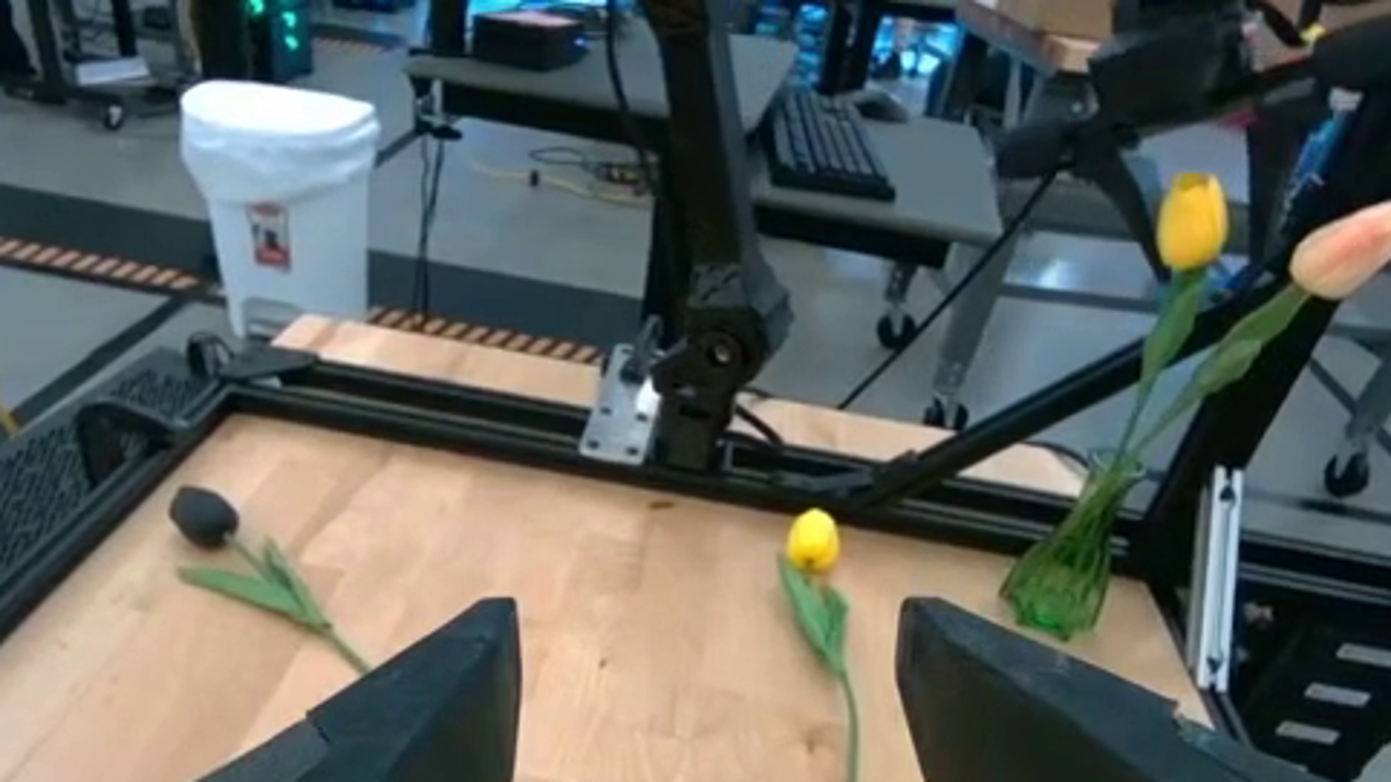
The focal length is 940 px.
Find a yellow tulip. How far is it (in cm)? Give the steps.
Pixel: (1190, 220)
Opposite edges: (1193, 174), (1193, 266)
Size in the image = 266 - 174 = 92 px
True size ≈ 4.6 cm
Distance from the camera = focal length × true size / size in the image = 940 × 4.6 / 92 = 47.0 cm
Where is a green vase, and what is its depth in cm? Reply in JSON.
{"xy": [1057, 584], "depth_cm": 65.4}
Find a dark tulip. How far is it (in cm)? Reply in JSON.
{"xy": [203, 515], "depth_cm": 60.7}
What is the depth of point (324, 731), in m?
0.073
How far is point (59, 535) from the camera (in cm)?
58.7
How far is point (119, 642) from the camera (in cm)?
54.3
